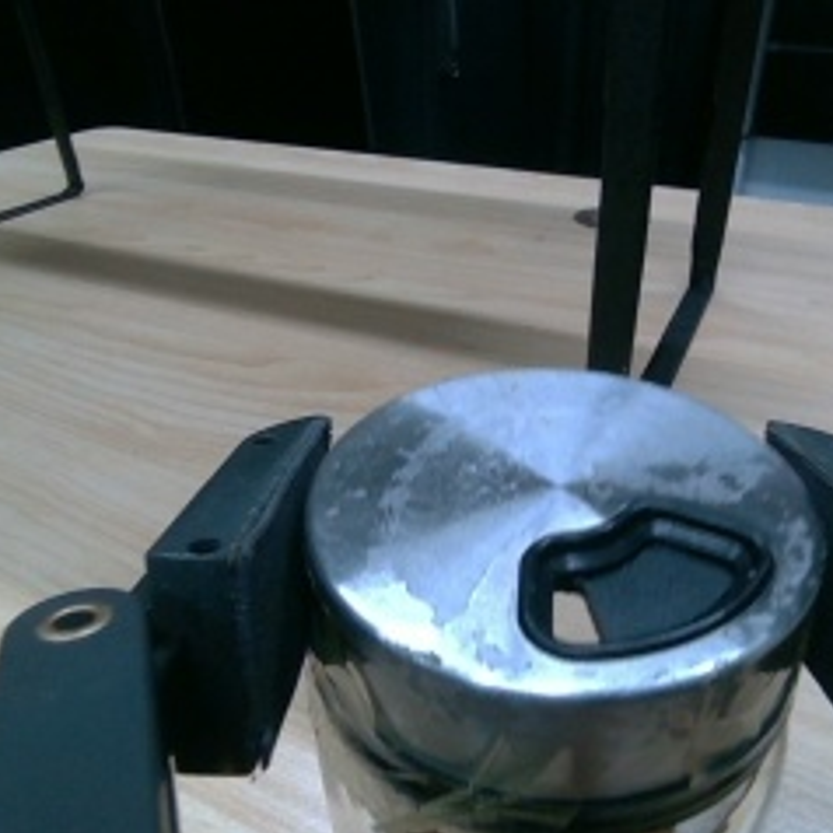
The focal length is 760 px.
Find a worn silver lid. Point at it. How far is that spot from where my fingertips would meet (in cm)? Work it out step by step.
Where the fingertips would meet: at (538, 478), depth ≈ 11.2 cm
Worn silver lid: at (523, 484), depth ≈ 8.3 cm
Forward = object depth − fingertip depth = 8.3 − 11.2 = -2.9 cm
Right of the fingertips ≈ -0.4 cm
Down from the fingertips ≈ -0.1 cm
Straight-line distance = √(forward² + right² + down²) = √((-2.9)² + (-0.4)² + (-0.1)²) = 2.9 cm
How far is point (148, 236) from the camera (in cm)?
46.7
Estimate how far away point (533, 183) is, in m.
0.555
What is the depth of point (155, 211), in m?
0.512
